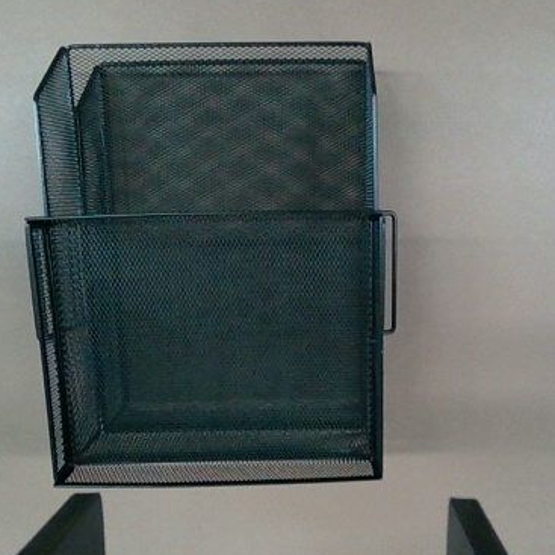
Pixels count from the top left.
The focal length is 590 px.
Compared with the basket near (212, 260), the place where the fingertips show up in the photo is lower.
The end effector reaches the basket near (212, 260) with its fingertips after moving 85 mm left, 50 mm up and 389 mm forward.
